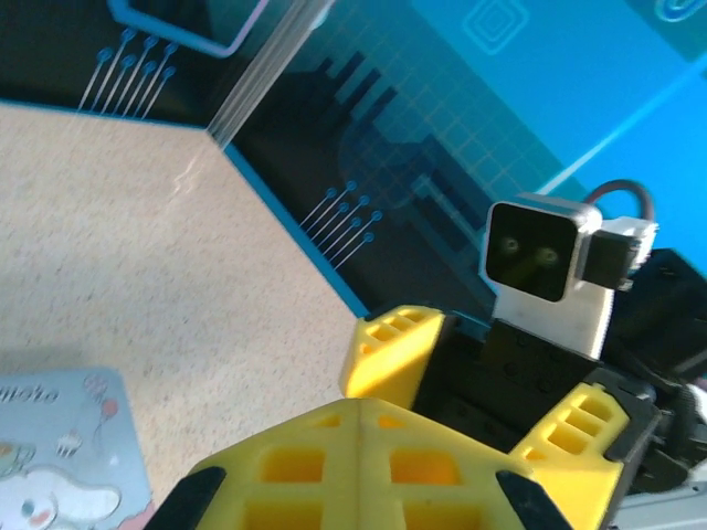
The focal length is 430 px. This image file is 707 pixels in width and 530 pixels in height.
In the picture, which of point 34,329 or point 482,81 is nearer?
point 34,329

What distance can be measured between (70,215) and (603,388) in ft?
1.74

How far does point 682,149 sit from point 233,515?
0.74 m

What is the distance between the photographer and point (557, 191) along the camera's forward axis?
0.66m

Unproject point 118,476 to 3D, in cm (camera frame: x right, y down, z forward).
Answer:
(-15.3, 13.8, 27.7)

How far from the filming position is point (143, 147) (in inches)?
25.70

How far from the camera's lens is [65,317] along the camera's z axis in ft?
1.31

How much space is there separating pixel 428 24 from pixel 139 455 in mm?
706

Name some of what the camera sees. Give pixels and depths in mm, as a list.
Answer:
- tin [55,464]: 258 mm

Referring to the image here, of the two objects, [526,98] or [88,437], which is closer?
[88,437]

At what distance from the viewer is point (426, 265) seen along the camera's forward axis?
0.77m

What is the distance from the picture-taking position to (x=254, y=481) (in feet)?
0.20

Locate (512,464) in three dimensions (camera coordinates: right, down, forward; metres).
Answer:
(0.024, 0.030, 0.064)

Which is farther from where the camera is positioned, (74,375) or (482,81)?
(482,81)

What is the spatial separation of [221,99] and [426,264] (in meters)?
0.50

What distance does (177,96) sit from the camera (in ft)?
2.42

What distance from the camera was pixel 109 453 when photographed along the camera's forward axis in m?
0.28

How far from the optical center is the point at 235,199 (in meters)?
0.74
